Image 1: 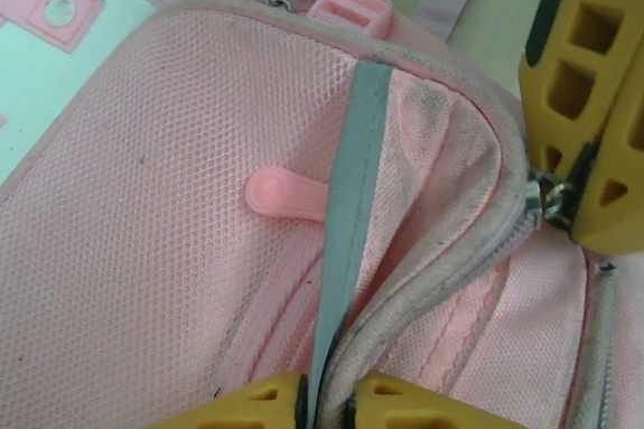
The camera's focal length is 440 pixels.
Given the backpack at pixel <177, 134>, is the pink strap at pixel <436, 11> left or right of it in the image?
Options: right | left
right
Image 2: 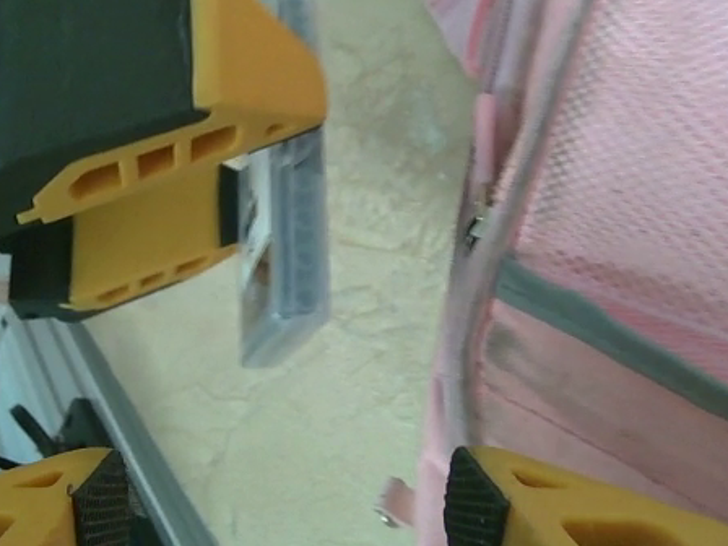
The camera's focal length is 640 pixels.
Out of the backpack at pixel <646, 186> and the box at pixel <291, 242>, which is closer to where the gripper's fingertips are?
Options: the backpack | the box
the box
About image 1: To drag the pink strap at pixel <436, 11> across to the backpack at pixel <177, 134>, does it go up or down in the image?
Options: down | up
down
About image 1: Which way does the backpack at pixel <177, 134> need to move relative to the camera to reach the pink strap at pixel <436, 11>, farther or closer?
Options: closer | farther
farther
